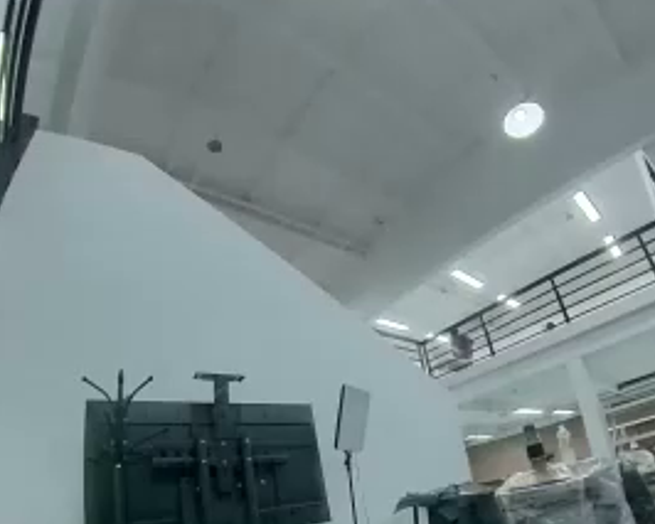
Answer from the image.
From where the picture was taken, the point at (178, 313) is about 208.8 cm away.
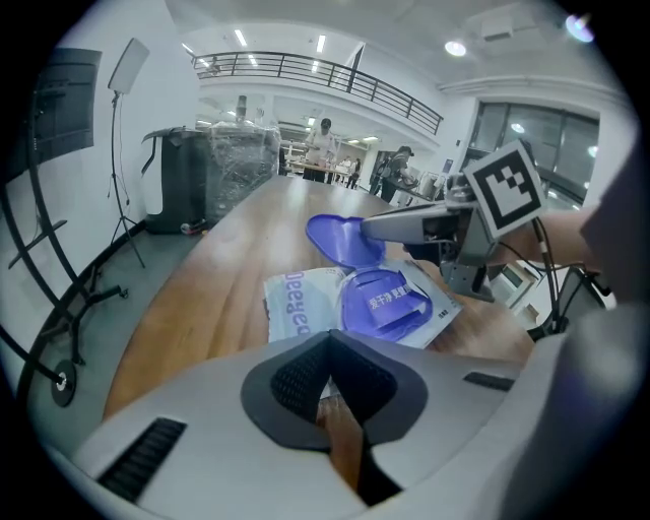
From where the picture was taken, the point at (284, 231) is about 24.3 cm away.
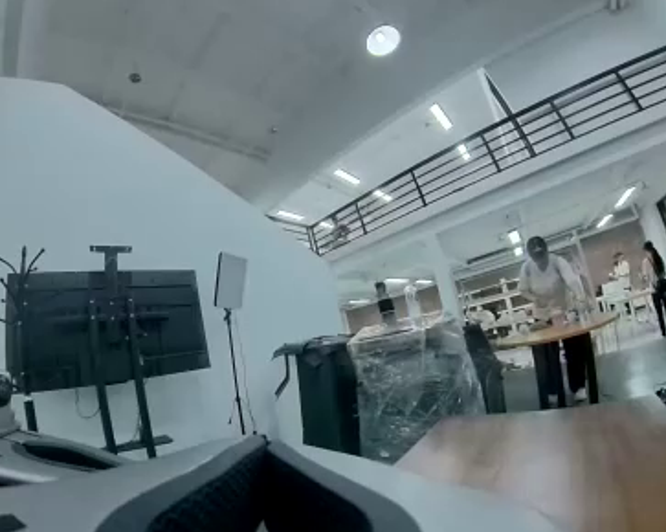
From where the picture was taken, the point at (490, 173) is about 431.8 cm away.
